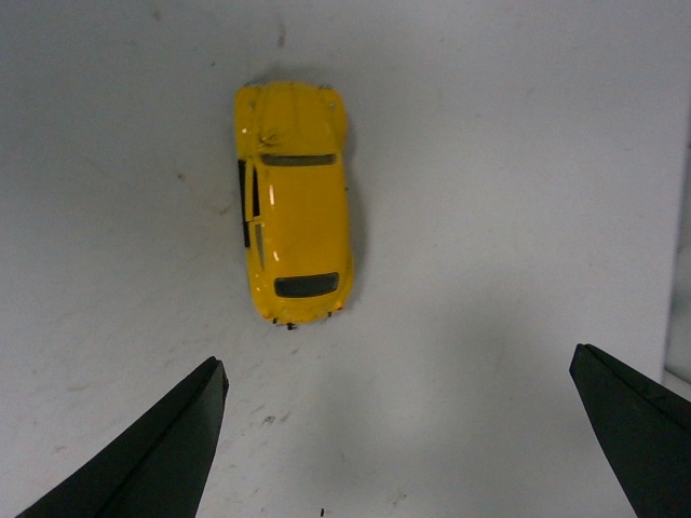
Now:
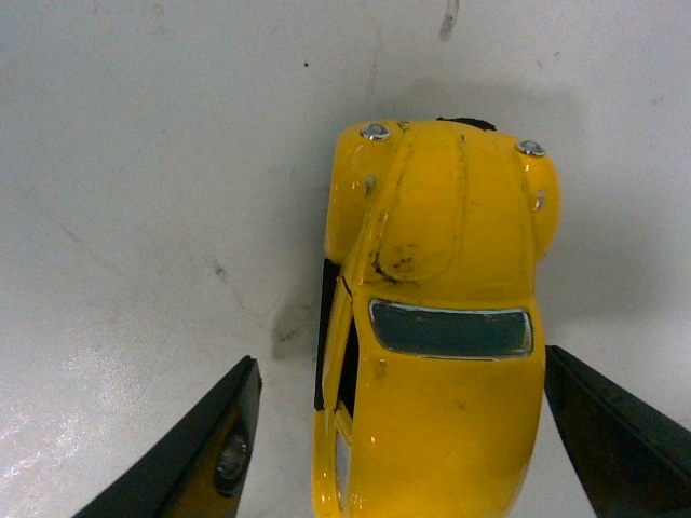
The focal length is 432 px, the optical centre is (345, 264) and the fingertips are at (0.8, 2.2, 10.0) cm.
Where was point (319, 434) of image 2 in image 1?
[248, 247]
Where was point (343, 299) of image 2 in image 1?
[248, 166]
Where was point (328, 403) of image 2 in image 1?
[249, 220]
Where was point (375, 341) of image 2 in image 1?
[263, 165]
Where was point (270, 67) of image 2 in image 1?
[194, 67]
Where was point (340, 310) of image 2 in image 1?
[248, 174]
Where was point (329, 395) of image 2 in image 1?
[249, 216]
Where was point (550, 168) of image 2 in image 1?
[335, 94]
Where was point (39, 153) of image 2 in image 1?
[73, 119]
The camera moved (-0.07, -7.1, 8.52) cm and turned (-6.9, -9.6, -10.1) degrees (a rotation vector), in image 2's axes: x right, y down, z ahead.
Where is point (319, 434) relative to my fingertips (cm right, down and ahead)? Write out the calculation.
Match in image 1: (248, 247)
Lens distortion: small
Without the rotation = (248, 247) rotated by (6.9, 9.6, 10.1) degrees = (330, 185)
Shift in y = 185 - 434 = -249 px
Pixels from centre = 185 - 264 = -79 px
Depth = (focal length × move down - pixels from centre × move ahead) / shift = (432 × (-7.1) - (-79) × 8.52) / (-249) = (-3067.2 - (-673.08)) / (-249) = -2394.12 / (-249) = 9.6 cm
Right of the camera = (x - centre x) × depth / focal length = (319 - 345) × 9.6 / 432 = -0.6 cm
Down from the camera = (y - centre y) × depth / focal length = (434 - 264) × 9.6 / 432 = 3.8 cm
From the fingertips = (right, down, depth) - fingertips = (-0.6, 3.8, 9.6) - (0.8, 2.2, 10.0) = (-1.4, 1.6, -0.4) cm
Would the fingertips close on that exact spot? maybe
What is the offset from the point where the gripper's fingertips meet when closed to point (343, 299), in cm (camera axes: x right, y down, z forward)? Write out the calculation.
Match in image 1: (248, 166)
Lens distortion: small
Without the rotation = (248, 166) rotated by (6.9, 9.6, 10.1) degrees = (343, 103)
Shift in y = 103 - 299 = -196 px
Pixels from centre = 103 - 264 = -161 px
Depth = (focal length × move down - pixels from centre × move ahead) / shift = (432 × (-7.1) - (-161) × 8.52) / (-196) = (-3067.2 - (-1371.72)) / (-196) = -1695.48 / (-196) = 8.7 cm
Right of the camera = (x - centre x) × depth / focal length = (343 - 345) × 8.7 / 432 = 0.0 cm
Down from the camera = (y - centre y) × depth / focal length = (299 - 264) × 8.7 / 432 = 0.7 cm
From the fingertips = (right, down, depth) - fingertips = (0.0, 0.7, 8.7) - (0.8, 2.2, 10.0) = (-0.8, -1.5, -1.3) cm
Would the fingertips close on that exact spot? no
